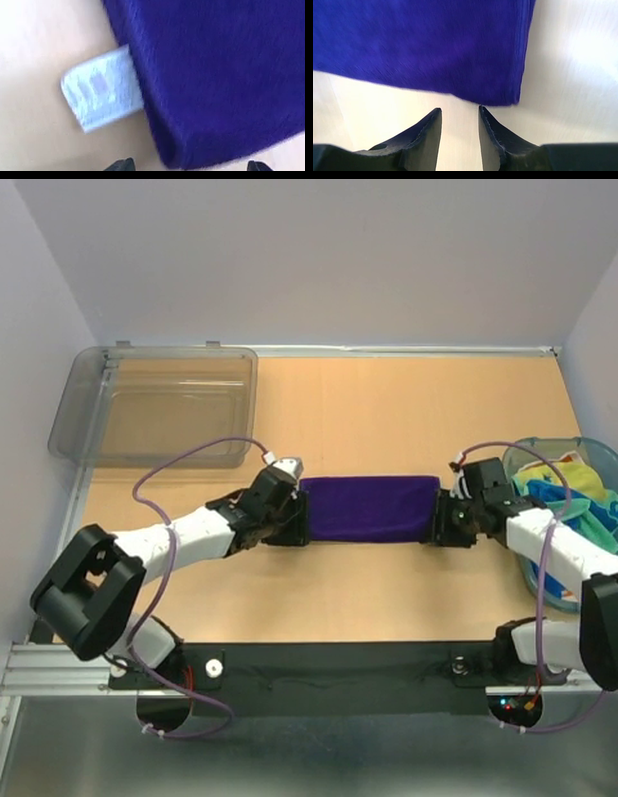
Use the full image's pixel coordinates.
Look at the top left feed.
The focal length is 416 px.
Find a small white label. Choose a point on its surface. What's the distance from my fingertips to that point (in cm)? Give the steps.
Where the fingertips would meet: at (189, 169), depth ~ 14.9 cm
Small white label: at (100, 86), depth ~ 15.9 cm
Forward = object depth - fingertip depth = 15.9 - 14.9 = 1.0 cm
Right of the fingertips ~ -3.5 cm
Down from the fingertips ~ -3.1 cm
Straight-line distance = sqrt(forward**2 + right**2 + down**2) = sqrt(1.0**2 + (-3.5)**2 + (-3.1)**2) = 4.8 cm
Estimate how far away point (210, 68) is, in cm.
16.0
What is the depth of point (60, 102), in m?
0.157
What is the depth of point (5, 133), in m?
0.154
